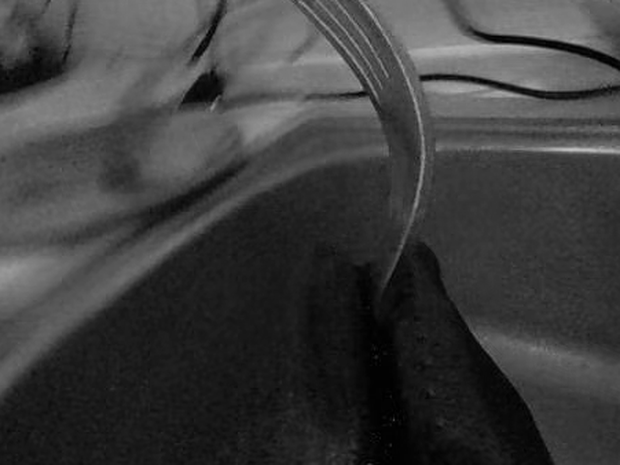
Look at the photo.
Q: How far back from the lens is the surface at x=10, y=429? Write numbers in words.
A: twenty-three centimetres
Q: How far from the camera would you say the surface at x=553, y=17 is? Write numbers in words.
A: thirty-seven centimetres
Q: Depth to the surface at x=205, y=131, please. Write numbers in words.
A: forty-four centimetres
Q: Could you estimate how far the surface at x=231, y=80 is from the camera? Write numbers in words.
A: fifty-five centimetres
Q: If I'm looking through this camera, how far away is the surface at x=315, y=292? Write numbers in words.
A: eight centimetres
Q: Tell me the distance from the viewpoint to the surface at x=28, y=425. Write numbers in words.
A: twenty-four centimetres
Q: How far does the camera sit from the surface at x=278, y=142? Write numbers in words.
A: forty-four centimetres
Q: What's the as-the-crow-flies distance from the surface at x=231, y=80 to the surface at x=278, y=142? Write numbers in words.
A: fifteen centimetres
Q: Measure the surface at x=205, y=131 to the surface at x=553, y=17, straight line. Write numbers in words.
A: twenty-seven centimetres
